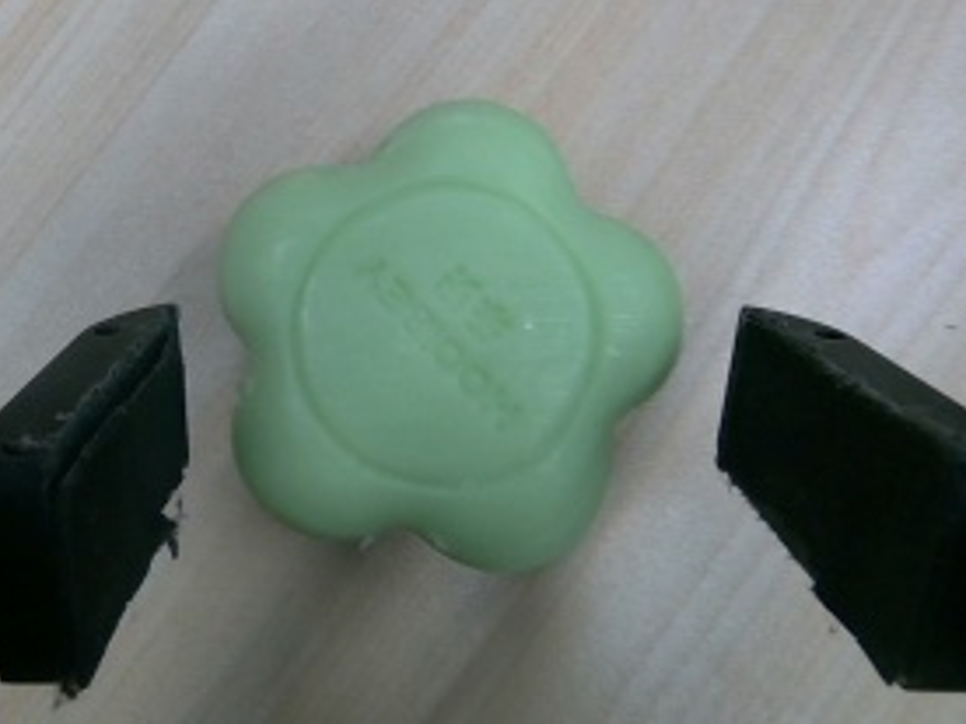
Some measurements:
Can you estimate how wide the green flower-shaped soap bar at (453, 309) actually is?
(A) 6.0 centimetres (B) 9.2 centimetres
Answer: (A)
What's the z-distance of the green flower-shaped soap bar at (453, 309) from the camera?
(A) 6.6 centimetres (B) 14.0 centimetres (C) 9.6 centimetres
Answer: (C)
